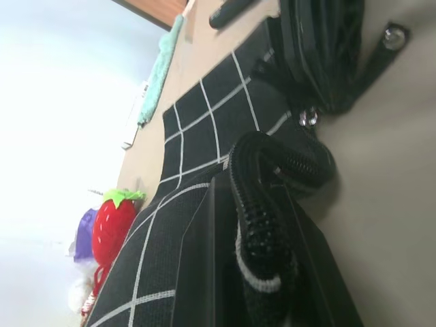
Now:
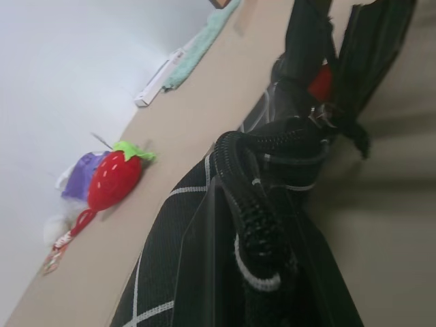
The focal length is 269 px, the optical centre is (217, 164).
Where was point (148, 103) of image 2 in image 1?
[131, 144]
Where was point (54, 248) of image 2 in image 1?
[83, 313]
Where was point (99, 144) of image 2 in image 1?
[98, 197]
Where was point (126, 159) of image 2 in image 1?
[116, 206]
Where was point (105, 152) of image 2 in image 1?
[103, 204]
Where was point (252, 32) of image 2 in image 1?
[197, 44]
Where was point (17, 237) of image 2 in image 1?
[46, 314]
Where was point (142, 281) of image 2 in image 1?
on the gripper
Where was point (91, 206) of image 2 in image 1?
[100, 262]
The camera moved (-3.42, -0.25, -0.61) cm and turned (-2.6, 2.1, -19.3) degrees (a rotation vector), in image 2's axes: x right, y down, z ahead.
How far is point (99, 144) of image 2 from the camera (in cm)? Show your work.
Same point in image 1: (98, 197)
Lens distortion: small
Corrected for the turn = (98, 197) rotated by (2.6, -2.1, 19.3) degrees = (84, 142)
Parallax in x = 84 - 99 = -15 px
Pixels from centre = 84 - 217 = -133 px
Depth = (focal length * move right - pixels from centre * move ahead) / parallax = (269 * (-3.42) - (-133) * (-0.61)) / (-15) = (-919.98 - 81.13) / (-15) = -1001.11 / (-15) = 66.7 cm
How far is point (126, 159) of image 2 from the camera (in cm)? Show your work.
Same point in image 1: (116, 206)
Lens distortion: small
Corrected for the turn = (116, 206) rotated by (2.6, -2.1, 19.3) degrees = (99, 157)
Parallax in x = 99 - 126 = -27 px
Pixels from centre = 99 - 217 = -118 px
Depth = (focal length * move right - pixels from centre * move ahead) / parallax = (269 * (-3.42) - (-118) * (-0.61)) / (-27) = (-919.98 - 71.98) / (-27) = -991.96 / (-27) = 36.7 cm
